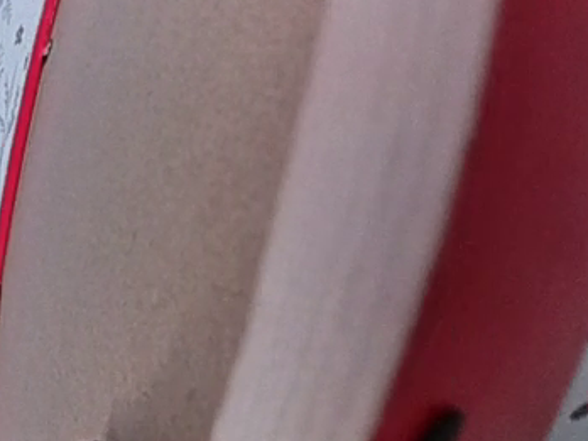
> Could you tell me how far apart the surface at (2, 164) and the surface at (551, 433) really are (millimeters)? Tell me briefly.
I'd say 376 millimeters.
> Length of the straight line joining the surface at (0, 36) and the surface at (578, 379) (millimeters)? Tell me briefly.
Roughly 449 millimeters in a straight line.
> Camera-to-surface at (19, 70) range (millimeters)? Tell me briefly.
Roughly 361 millimeters from the viewpoint.
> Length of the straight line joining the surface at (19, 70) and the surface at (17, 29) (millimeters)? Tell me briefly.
Somewhere around 40 millimeters.
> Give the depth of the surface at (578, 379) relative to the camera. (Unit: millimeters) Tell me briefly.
That's 119 millimeters.
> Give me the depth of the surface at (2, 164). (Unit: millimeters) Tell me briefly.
It's about 370 millimeters away.
